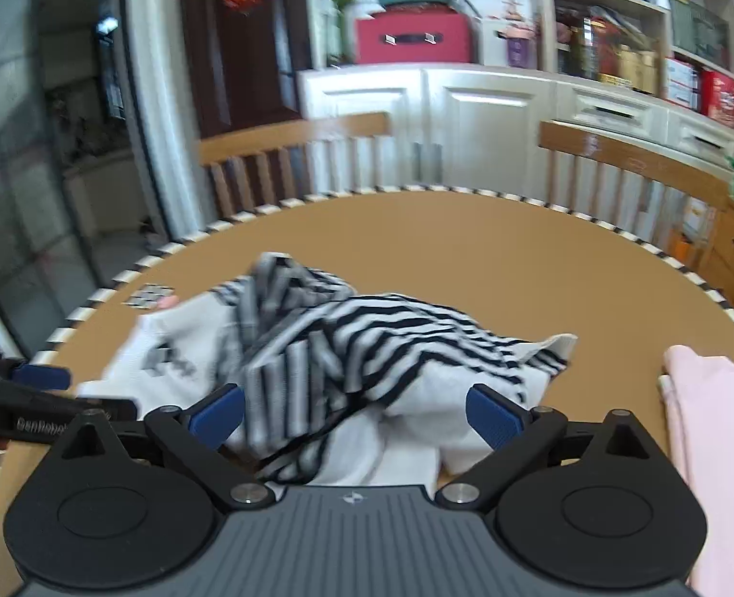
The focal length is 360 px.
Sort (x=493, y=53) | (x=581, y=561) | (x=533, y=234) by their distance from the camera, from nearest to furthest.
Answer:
(x=581, y=561) < (x=533, y=234) < (x=493, y=53)

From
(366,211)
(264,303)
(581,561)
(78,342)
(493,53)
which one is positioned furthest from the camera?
(493,53)

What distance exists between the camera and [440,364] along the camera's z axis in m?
0.20

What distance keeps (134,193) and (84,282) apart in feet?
3.60

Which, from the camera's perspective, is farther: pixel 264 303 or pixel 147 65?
pixel 147 65

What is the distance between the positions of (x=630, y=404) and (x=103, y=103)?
3.18 metres

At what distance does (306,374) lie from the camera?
0.633 ft

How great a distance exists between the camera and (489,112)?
3.239ft

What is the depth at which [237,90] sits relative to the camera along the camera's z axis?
1.56 m

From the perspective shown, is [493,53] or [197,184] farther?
[197,184]

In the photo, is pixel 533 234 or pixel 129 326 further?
pixel 533 234

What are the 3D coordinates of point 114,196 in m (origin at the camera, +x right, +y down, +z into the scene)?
(-1.972, -0.822, 2.216)

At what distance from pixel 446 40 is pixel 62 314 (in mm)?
1918

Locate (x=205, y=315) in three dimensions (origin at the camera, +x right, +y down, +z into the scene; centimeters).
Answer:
(-15.0, 1.5, 30.9)

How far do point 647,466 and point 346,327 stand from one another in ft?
0.58

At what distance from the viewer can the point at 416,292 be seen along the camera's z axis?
0.36 m

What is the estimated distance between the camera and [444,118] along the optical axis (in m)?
1.04

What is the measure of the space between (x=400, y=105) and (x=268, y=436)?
3.759 feet

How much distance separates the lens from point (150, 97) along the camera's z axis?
4.644ft

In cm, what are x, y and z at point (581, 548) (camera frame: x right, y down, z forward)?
(3.3, 3.7, 3.7)

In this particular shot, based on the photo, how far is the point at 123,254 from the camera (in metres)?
2.05

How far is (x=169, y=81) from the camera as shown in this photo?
1.41 metres

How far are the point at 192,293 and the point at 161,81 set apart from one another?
175.3 centimetres
